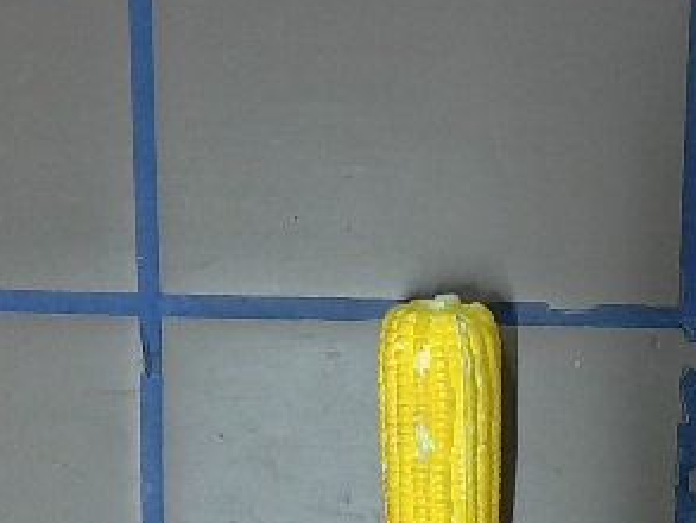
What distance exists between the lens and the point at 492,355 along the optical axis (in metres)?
0.449

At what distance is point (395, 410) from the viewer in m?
0.445

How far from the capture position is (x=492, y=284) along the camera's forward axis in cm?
47.8

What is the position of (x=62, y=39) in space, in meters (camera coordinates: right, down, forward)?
(-0.121, -0.095, 0.506)

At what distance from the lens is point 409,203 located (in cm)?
48.3

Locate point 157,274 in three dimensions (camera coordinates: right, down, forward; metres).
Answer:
(-0.083, 0.006, 0.504)

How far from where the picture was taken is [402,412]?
0.443 m

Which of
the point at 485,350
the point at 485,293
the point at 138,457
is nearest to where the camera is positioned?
the point at 485,350

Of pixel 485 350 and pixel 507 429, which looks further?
pixel 507 429

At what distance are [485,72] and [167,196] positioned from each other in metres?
0.149

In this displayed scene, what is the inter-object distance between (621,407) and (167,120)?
0.235 meters

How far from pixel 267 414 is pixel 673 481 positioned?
0.604 feet

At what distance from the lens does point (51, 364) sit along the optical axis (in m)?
0.515

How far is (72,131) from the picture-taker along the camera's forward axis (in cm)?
50.7

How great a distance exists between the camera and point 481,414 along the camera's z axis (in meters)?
0.444

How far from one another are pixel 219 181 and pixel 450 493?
17.0cm

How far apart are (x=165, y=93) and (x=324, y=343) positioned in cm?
12.8

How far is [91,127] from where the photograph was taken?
1.660 feet

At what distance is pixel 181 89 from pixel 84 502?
192 millimetres

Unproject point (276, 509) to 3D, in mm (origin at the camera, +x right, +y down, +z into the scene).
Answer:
(-32, 113, 500)

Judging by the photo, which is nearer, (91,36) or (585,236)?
(585,236)

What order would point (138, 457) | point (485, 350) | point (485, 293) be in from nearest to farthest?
point (485, 350) < point (485, 293) < point (138, 457)

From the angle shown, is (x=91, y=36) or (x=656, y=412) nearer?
(x=656, y=412)
